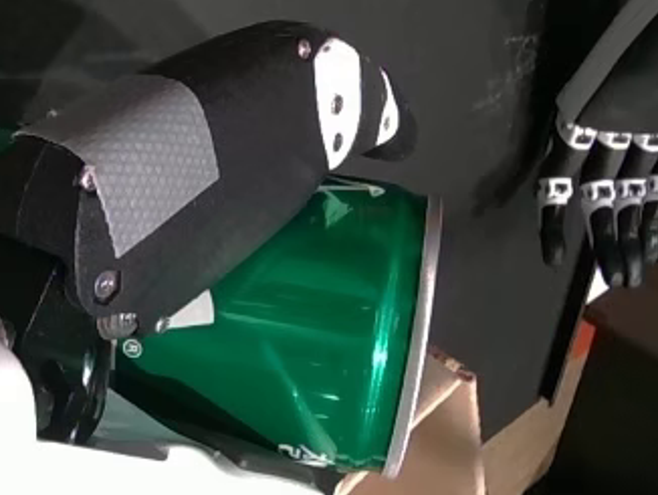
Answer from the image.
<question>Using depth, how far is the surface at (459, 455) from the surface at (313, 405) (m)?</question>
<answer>About 0.162 m, straight-line.</answer>
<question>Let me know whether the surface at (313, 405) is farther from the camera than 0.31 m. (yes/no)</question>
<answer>no</answer>
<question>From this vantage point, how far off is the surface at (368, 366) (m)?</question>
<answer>0.126 m, roughly.</answer>
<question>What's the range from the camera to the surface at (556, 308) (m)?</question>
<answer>Roughly 0.555 m from the viewpoint.</answer>
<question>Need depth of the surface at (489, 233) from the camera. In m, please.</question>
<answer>About 0.436 m from the camera.</answer>
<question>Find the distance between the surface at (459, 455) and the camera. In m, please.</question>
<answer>It's roughly 0.278 m from the lens.</answer>
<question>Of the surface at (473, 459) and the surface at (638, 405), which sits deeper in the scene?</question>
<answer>The surface at (638, 405), I'd say.</answer>
